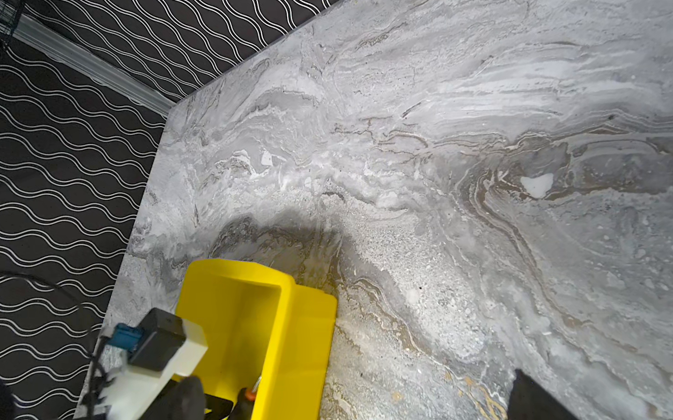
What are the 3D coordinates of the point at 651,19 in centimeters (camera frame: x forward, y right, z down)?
(20.0, 21.8, -12.3)

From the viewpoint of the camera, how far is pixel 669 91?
182 mm

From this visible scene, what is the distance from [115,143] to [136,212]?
0.543 feet

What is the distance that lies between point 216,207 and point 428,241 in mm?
381

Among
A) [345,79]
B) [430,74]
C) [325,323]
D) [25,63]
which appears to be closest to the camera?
[325,323]

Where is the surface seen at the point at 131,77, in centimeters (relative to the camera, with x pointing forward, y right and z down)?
(81.9, -50.7, -31.0)

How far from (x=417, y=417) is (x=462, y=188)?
17.3 cm

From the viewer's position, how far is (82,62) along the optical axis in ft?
2.507

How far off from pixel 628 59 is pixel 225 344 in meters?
0.457

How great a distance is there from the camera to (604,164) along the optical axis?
0.634 ft

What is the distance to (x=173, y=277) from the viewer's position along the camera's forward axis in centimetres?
54.6

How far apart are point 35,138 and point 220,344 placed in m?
0.662

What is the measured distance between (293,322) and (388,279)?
0.292ft

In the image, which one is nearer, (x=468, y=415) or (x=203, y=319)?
(x=468, y=415)

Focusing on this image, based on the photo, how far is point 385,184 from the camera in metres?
0.309

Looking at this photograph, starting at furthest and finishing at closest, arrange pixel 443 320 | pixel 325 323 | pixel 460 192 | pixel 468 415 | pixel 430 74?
1. pixel 430 74
2. pixel 325 323
3. pixel 460 192
4. pixel 443 320
5. pixel 468 415

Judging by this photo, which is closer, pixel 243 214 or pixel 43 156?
pixel 243 214

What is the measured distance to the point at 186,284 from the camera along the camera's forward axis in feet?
1.154

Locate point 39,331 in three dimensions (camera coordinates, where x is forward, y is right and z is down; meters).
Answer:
(0.672, -0.606, 0.237)

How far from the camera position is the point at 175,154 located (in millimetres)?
716

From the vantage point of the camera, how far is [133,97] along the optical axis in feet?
2.763

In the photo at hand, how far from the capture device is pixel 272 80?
0.528 meters

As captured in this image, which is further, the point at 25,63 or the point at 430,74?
the point at 25,63
